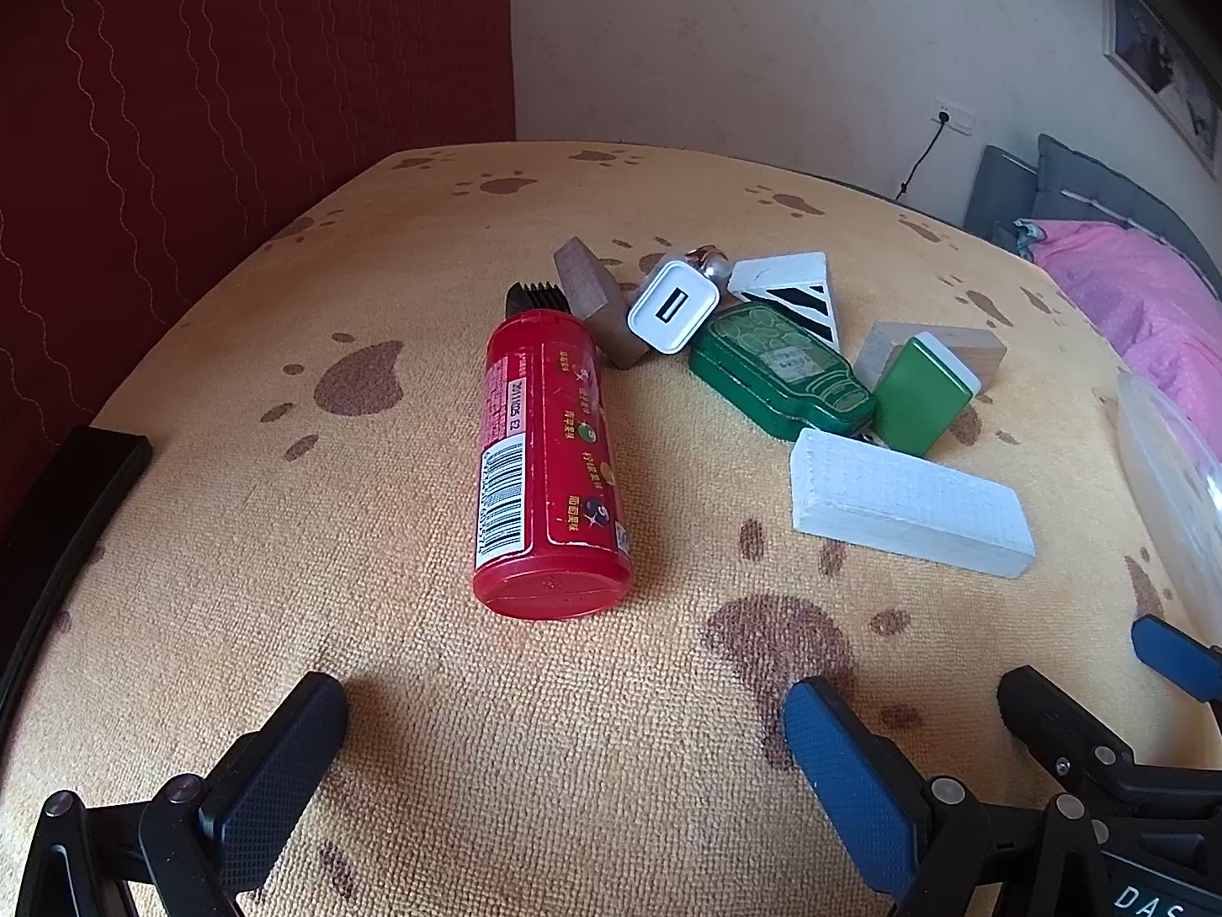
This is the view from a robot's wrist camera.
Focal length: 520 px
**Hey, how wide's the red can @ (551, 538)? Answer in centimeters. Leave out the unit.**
3.1

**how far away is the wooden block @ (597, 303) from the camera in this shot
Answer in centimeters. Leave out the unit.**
15.8

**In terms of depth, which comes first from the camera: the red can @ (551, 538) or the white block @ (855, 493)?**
red can

